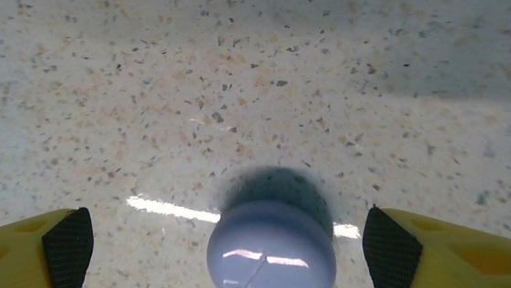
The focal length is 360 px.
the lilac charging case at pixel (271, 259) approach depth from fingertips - 2.1 centimetres.
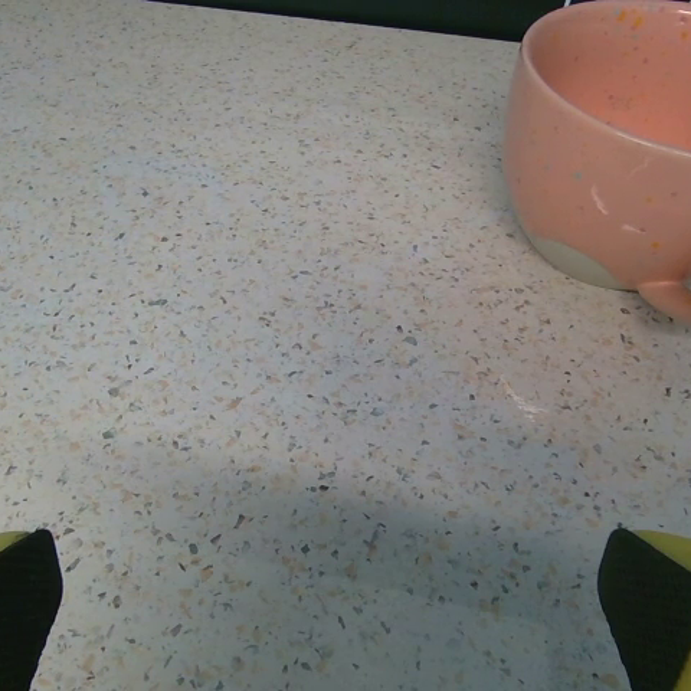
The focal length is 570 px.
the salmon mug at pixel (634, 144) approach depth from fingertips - 10.8 centimetres.
